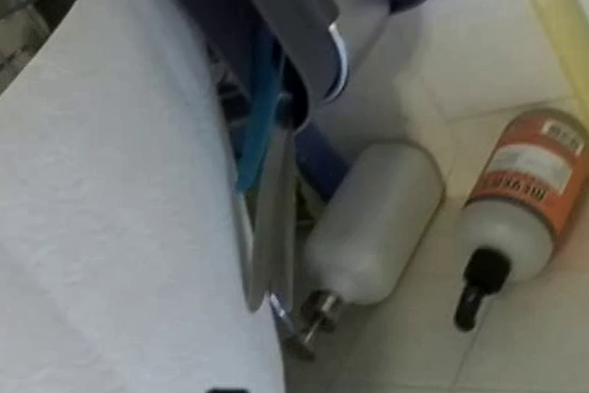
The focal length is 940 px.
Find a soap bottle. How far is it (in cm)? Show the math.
Position in the image: (537, 175)
Endpoints: (467, 196), (556, 244)
Span in the image = √((556 − 467)² + (244 − 196)²) = 101 px
Actual span ≈ 6.7 cm
Distance from the camera = focal length × actual span ÷ span in the image = 940 × 6.7 ÷ 101 = 62.4 cm
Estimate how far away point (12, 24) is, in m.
0.80
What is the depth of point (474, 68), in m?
0.67
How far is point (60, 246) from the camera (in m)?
0.41
